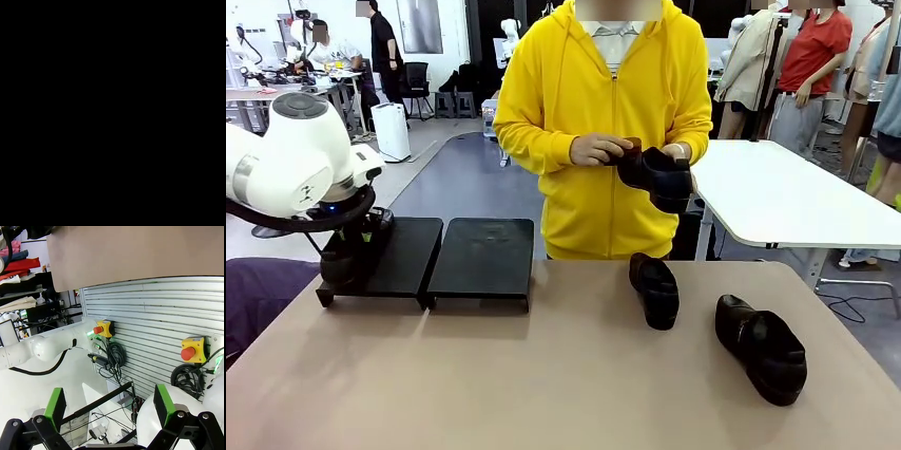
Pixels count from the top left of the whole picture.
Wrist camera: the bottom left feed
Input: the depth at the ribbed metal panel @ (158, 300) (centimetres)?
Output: 62.9
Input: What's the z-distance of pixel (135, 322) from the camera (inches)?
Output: 30.1
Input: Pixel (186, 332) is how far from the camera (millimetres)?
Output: 573
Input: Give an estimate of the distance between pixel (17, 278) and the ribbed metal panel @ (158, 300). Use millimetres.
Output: 1661
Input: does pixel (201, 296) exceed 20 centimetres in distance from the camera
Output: Yes.
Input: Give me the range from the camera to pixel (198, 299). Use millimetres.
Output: 499
